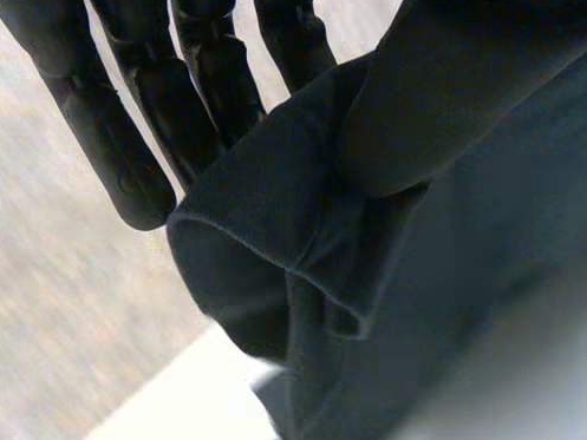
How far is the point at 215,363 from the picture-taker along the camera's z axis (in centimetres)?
60.8

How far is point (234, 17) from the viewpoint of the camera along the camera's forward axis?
0.721m

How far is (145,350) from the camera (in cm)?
68.0

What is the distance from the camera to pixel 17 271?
0.611 metres

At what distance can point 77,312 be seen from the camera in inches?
25.27

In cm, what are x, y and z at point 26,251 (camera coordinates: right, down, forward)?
(-36.7, 4.4, 61.5)

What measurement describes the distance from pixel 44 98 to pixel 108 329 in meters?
0.340

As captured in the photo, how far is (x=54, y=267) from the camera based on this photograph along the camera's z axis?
630 millimetres

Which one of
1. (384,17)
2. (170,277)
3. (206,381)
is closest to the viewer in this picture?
(206,381)

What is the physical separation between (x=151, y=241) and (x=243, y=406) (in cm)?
30.6

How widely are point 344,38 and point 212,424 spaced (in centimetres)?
63.8

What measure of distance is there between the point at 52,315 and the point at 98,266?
9.1 cm

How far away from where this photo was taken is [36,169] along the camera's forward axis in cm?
61.8

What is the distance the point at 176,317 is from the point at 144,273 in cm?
8.4

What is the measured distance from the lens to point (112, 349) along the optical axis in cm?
66.1

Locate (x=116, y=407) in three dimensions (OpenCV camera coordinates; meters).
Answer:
(-0.260, 0.276, 0.665)

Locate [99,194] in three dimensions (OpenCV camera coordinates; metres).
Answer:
(-0.279, -0.037, 0.650)

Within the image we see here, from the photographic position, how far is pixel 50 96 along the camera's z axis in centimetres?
62.3

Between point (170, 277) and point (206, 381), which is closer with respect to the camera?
point (206, 381)

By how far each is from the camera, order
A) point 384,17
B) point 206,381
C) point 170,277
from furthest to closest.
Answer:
point 384,17, point 170,277, point 206,381

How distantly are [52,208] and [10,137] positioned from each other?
110 millimetres

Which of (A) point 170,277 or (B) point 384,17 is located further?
(B) point 384,17
